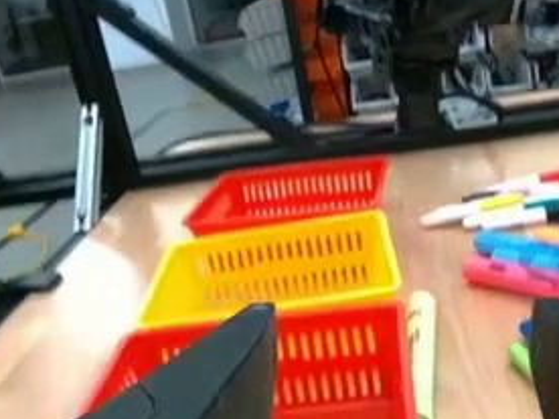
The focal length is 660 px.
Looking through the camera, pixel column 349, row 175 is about 0.57 metres away.
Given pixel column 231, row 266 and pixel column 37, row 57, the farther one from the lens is pixel column 37, row 57.
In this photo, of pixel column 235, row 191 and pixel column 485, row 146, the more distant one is pixel column 485, row 146.
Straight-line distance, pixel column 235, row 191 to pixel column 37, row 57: 4.93 metres.
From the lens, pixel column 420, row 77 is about 0.71 metres away.
